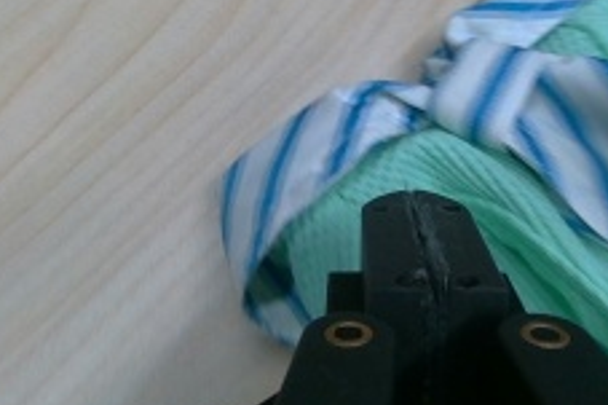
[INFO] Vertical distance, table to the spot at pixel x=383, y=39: 0.0 cm
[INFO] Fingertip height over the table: 2.9 cm
